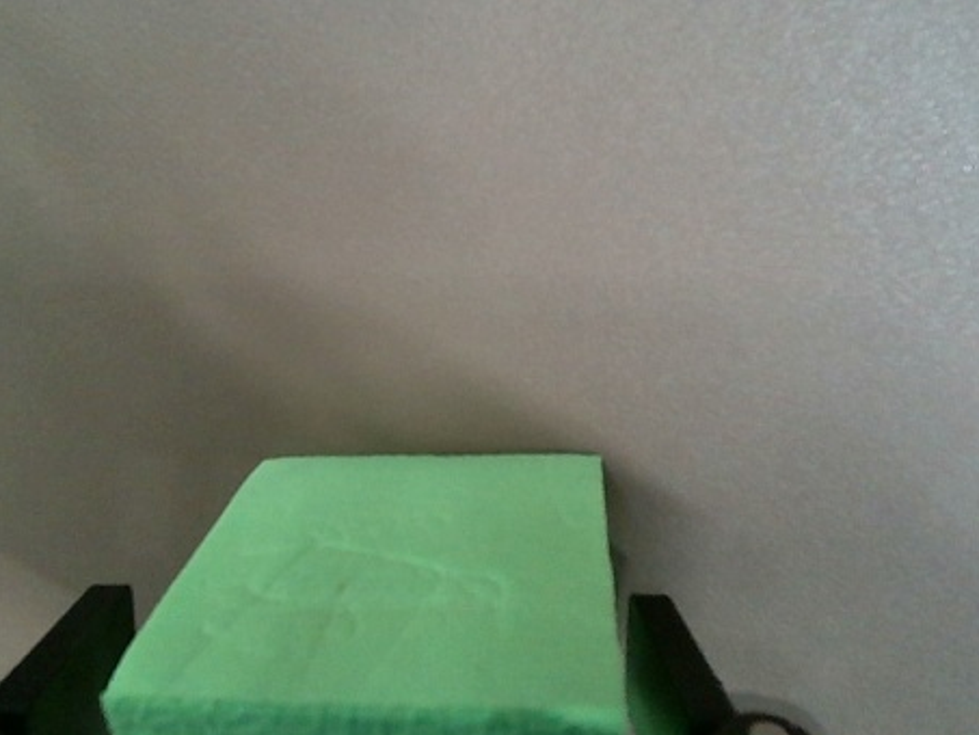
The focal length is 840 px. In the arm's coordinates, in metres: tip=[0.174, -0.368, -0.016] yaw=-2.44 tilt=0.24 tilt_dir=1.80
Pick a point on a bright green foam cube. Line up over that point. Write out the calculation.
Bright green foam cube: pixel (381, 645)
Spot straight below the gripper: (382, 635)
Gap right in the picture ≈ 0.011 m
Gap up in the picture ≈ 0.039 m
Picture right, in the arm's axes = (cos(yaw), sin(yaw)) = (cos(-2.44), sin(-2.44)) = (-0.764, -0.645)
Picture up, in the arm's axes = (-sin(yaw), cos(yaw)) = (0.645, -0.764)
Move = gap right × picture right + gap up × picture up = 0.011 × (-0.764, -0.645) + 0.039 × (0.645, -0.764) = (0.017, -0.037) m
Target = tip + move = (0.174, -0.368) + (0.017, -0.037) = (0.191, -0.405) m
Length of the move = √(0.017² + (-0.037)²) = 0.041 m
Already lined up (within 0.02 m)? 0.041 ≥ 0.02, so no
